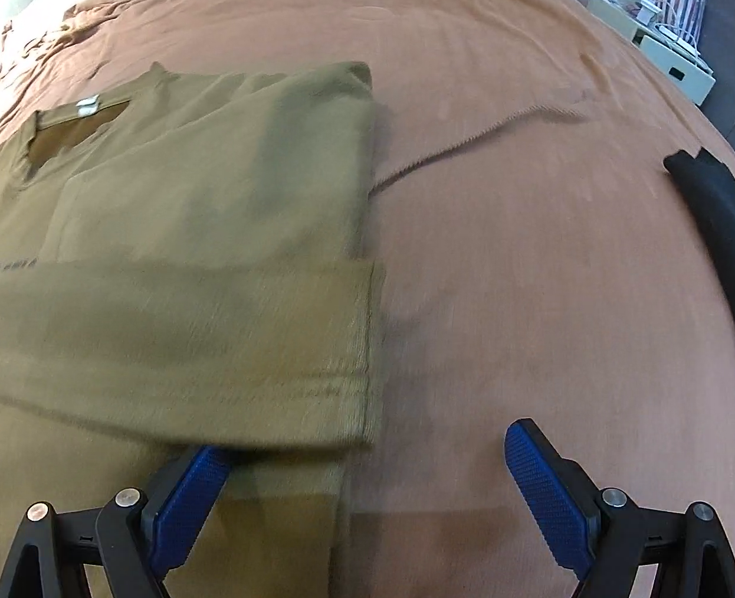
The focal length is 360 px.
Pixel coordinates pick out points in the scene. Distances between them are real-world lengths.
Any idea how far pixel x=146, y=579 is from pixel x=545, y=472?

0.10 m

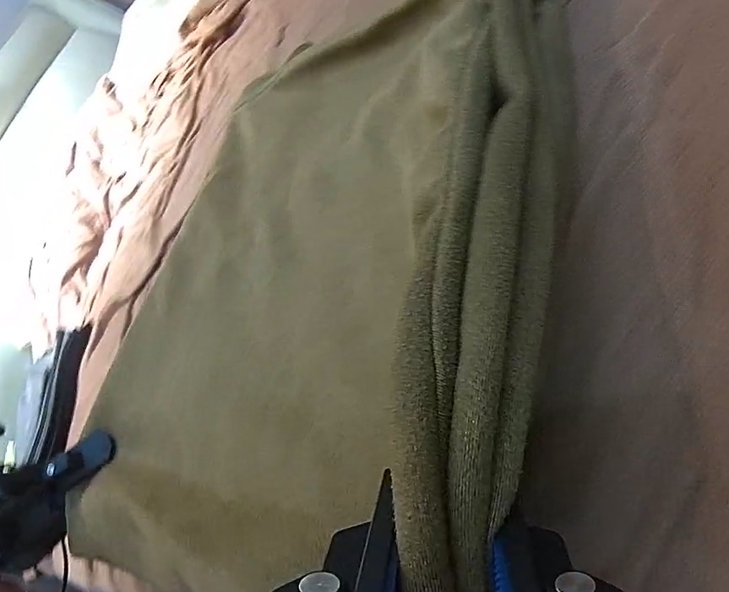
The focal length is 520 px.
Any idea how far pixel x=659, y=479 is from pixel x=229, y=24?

0.87 m

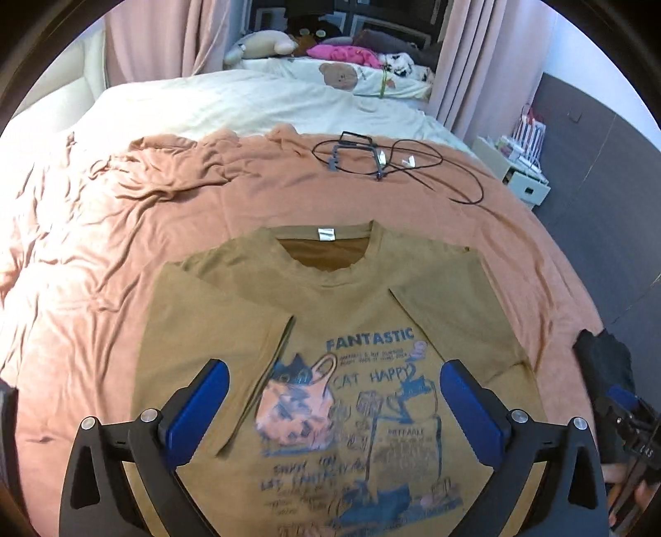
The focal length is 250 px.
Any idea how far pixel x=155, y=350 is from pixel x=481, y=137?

1.76 m

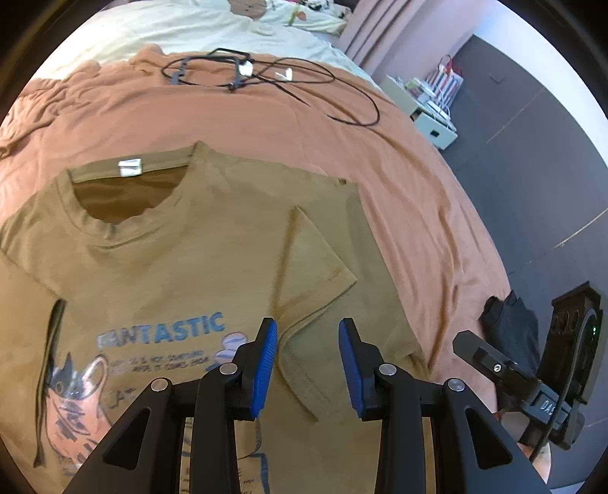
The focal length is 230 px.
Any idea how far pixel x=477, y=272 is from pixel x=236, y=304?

0.42 m

